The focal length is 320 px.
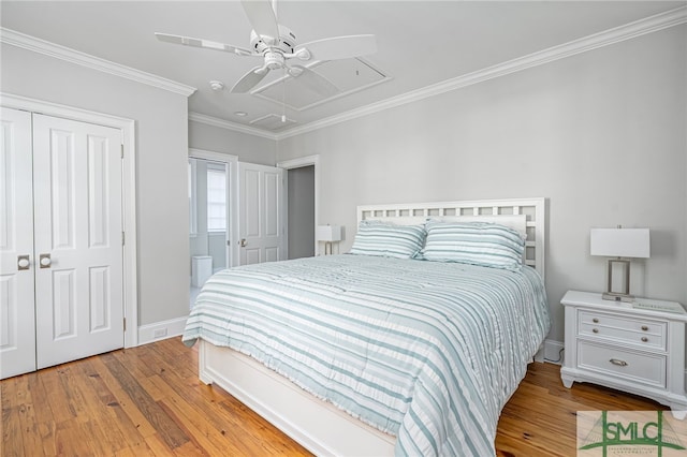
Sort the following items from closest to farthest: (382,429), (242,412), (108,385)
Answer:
(382,429), (242,412), (108,385)

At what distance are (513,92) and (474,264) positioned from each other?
5.55ft

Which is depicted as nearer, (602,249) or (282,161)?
(602,249)

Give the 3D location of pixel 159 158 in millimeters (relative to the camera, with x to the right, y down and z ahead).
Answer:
(-1934, -739, 3332)

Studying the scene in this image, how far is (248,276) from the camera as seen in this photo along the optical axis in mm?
2107

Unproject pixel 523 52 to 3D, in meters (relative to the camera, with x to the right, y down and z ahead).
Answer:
(1.56, -1.53, 2.75)

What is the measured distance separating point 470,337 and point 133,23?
306 centimetres

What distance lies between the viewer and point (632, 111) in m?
2.42

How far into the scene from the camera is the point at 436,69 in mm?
3064

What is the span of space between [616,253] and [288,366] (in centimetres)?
231

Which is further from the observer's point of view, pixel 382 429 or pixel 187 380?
pixel 187 380

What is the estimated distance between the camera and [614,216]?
248 centimetres

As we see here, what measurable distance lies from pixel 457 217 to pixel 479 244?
660 millimetres

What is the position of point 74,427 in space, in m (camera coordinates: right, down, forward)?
(-1.59, 1.18, 1.87)

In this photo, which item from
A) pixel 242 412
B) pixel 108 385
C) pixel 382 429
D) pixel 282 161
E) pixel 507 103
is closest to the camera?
pixel 382 429

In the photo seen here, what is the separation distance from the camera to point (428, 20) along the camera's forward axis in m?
2.35

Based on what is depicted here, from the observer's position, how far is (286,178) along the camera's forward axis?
539 centimetres

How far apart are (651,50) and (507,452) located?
2.96m

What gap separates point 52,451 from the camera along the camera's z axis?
1676 mm

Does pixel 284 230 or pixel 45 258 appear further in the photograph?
pixel 284 230

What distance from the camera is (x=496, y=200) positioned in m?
3.03

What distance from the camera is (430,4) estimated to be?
2.18m

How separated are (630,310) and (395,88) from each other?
2834 millimetres
